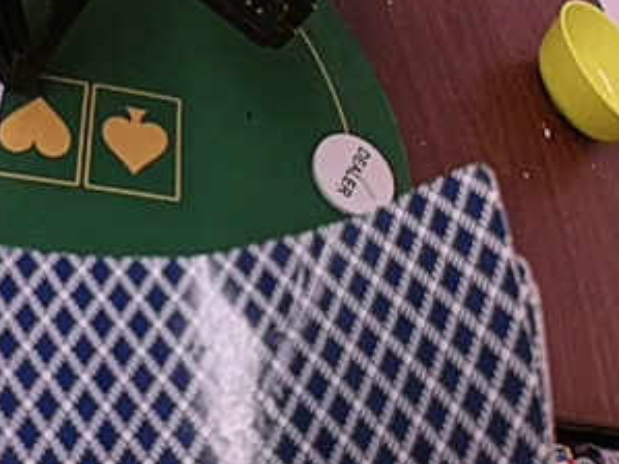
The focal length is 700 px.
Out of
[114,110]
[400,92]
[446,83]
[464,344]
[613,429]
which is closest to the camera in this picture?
[464,344]

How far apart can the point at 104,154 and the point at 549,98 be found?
34.0 cm

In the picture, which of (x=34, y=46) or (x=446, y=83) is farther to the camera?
(x=446, y=83)

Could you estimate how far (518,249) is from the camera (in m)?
0.410

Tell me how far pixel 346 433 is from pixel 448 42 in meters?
0.436

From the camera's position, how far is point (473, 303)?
0.067 meters

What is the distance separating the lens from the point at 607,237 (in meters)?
0.464

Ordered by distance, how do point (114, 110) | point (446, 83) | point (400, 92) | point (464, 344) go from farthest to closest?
1. point (446, 83)
2. point (400, 92)
3. point (114, 110)
4. point (464, 344)

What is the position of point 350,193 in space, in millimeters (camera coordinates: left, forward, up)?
(-21, 353, 19)

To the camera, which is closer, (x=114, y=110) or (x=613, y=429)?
(x=114, y=110)

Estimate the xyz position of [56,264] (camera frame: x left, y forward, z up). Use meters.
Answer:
(0.026, 0.070, -0.003)

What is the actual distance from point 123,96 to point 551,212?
27.8cm

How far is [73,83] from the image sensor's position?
1.005ft

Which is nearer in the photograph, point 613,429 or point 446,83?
point 613,429

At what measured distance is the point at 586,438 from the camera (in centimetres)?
33.6

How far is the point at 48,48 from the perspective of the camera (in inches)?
10.60

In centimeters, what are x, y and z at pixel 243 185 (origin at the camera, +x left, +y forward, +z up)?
(3.1, 32.7, 2.2)

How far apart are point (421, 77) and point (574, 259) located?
5.95 inches

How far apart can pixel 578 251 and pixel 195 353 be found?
0.417 meters

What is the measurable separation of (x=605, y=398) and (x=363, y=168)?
0.675ft

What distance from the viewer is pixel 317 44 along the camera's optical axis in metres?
0.395

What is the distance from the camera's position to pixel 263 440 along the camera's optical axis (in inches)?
2.55

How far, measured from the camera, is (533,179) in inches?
17.51
